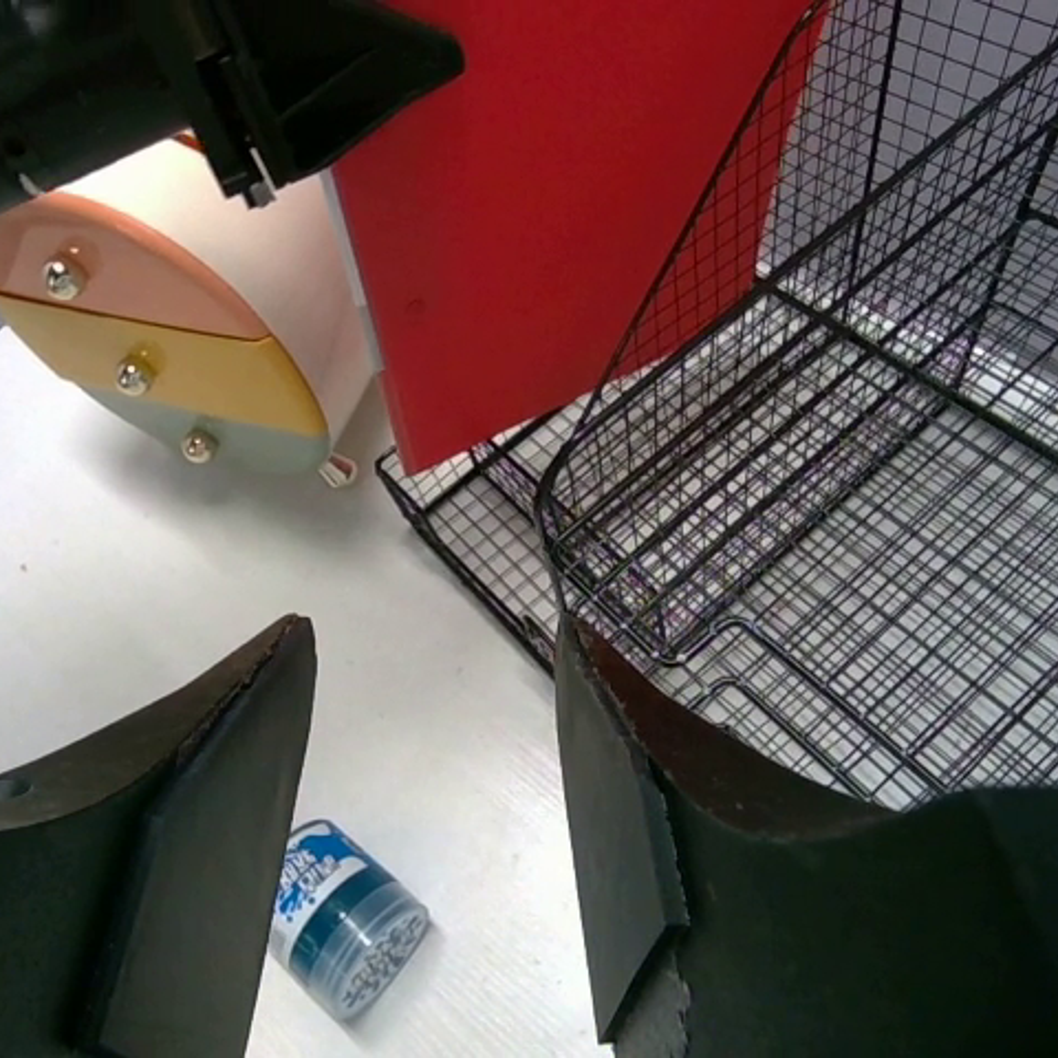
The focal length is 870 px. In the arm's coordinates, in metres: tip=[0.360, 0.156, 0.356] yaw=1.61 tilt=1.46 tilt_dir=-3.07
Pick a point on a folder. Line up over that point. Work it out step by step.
Folder: pixel (580, 199)
Spot straight below the gripper: (611, 935)
Gap right in the picture ≈ 0.028 m, ignoring height (the point only appears left of the landing spot because of the viewpoint)
Gap up in the picture ≈ 0.272 m
Picture right, in the arm's axes = (cos(yaw), sin(yaw)) = (cos(1.61), sin(1.61)) = (-0.039, 0.999)
Picture up, in the arm's axes = (-sin(yaw), cos(yaw)) = (-0.999, -0.039)
Move = gap right × picture right + gap up × picture up = 0.028 × (-0.039, 0.999) + 0.272 × (-0.999, -0.039) = (-0.273, 0.017) m
Target = tip + move = (0.360, 0.156) + (-0.273, 0.017) = (0.087, 0.173) m
Length of the move = √((-0.273)² + 0.017²) = 0.274 m
Already lined up (within 0.02 m)? 0.274 ≥ 0.02, so no
